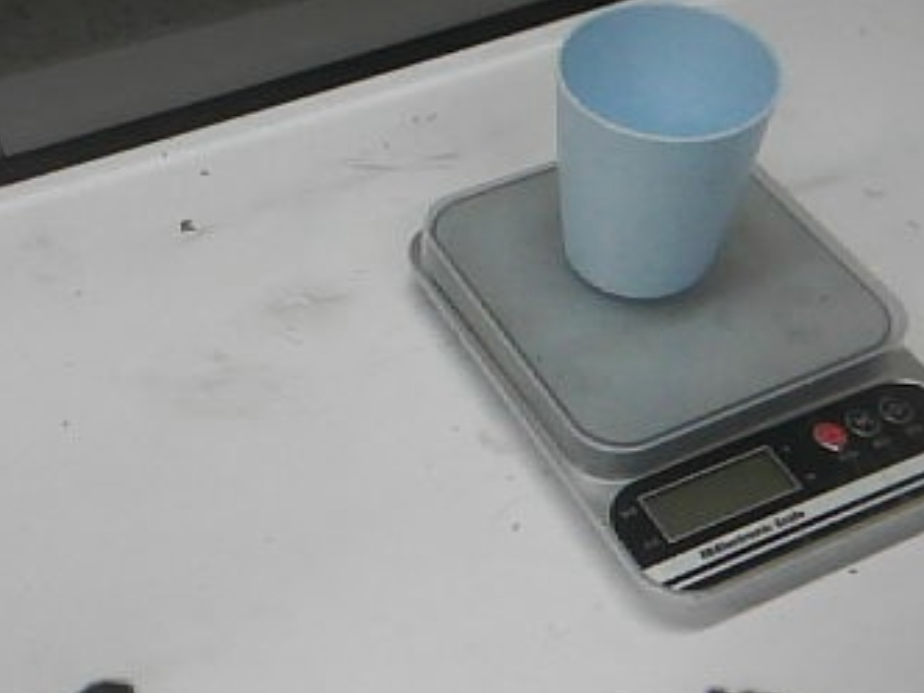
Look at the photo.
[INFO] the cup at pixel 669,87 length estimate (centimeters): 10.0
